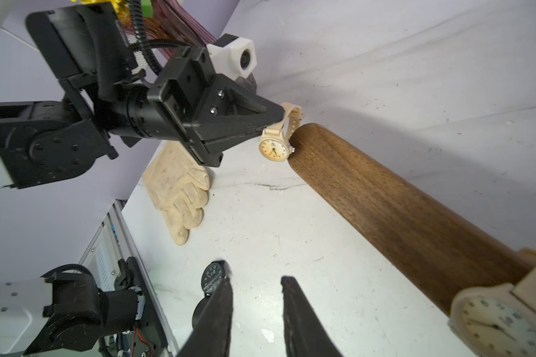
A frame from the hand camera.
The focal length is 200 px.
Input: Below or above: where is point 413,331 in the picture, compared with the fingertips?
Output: Below
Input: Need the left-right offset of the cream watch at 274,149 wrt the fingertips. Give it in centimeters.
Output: right 1.7
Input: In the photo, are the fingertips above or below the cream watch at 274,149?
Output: Below
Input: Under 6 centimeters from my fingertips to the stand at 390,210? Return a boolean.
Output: False
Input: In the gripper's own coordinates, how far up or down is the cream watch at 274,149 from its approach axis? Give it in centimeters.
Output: up 2.3
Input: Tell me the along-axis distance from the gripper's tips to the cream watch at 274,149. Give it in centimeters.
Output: 11.6
